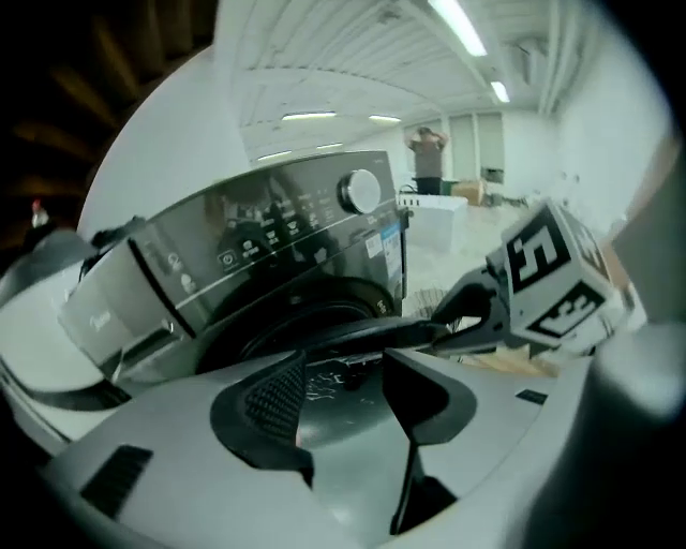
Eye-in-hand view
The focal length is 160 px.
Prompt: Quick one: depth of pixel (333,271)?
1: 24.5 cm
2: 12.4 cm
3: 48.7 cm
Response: 1

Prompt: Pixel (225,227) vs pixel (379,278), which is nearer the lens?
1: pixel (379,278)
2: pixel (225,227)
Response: 2

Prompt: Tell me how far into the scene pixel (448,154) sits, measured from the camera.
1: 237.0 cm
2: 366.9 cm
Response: 2

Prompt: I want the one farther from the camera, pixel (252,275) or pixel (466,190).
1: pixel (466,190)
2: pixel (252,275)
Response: 1

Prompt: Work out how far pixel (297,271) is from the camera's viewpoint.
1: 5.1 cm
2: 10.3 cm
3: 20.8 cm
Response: 3

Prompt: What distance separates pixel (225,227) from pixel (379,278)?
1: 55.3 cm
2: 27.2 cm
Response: 2

